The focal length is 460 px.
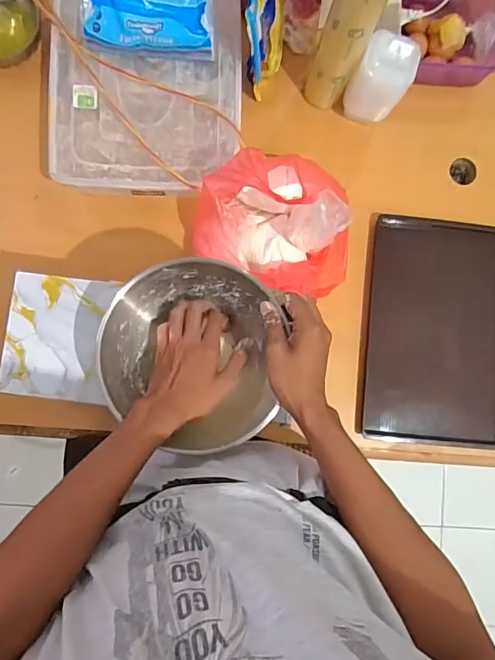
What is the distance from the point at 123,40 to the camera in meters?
0.662

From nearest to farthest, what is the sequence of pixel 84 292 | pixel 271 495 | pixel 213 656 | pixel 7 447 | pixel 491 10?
pixel 213 656 < pixel 271 495 < pixel 84 292 < pixel 491 10 < pixel 7 447

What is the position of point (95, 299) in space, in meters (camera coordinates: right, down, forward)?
(-0.198, -0.039, 0.599)

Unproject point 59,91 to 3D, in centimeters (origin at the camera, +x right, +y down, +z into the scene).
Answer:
(-28.3, -36.0, 69.6)

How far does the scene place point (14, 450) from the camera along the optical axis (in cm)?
144.2

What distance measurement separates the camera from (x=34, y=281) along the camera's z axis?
1.932ft

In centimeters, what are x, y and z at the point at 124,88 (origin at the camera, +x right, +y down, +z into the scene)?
(-19.0, -37.2, 71.2)

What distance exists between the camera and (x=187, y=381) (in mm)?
524

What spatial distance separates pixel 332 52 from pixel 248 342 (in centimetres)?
44.9

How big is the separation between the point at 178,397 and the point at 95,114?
1.545 feet

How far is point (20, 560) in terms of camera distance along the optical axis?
357 mm

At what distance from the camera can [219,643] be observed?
0.848ft

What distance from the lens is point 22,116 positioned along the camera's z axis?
0.746 m

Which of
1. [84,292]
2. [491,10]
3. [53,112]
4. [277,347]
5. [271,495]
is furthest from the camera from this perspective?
[491,10]

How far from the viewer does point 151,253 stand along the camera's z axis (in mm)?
742

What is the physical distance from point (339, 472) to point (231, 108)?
0.558 meters

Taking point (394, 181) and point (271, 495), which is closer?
point (271, 495)

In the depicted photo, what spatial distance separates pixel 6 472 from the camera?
1421 millimetres

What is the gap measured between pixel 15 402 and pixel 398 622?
2.060 feet

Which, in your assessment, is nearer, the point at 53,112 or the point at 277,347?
the point at 277,347

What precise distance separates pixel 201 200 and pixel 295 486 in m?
0.421

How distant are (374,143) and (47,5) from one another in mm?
571
